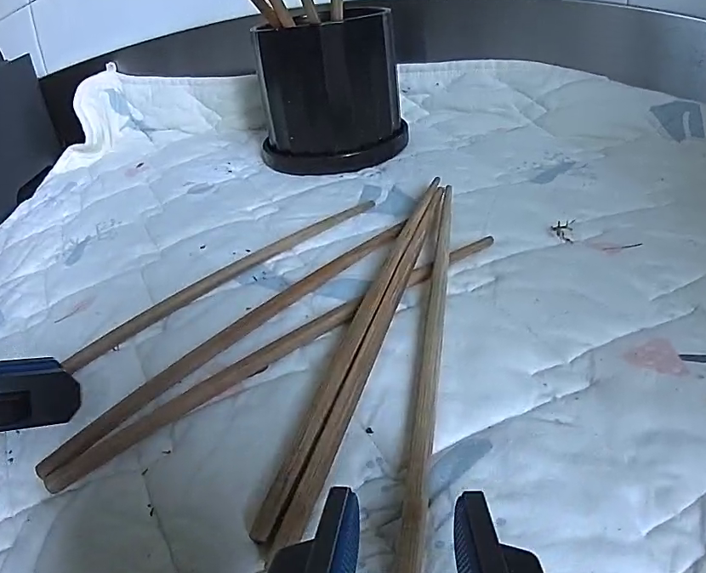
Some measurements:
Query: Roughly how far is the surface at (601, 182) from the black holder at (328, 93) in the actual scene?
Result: 19.2 cm.
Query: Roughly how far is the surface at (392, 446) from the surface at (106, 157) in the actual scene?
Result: 49.4 cm.
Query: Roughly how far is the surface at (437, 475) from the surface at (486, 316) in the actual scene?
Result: 8.4 cm.
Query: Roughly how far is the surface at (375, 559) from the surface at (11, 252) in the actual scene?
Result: 39.2 cm.
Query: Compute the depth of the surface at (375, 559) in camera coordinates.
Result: 13.6 cm.
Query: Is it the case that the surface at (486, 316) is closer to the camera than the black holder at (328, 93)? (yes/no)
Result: Yes.
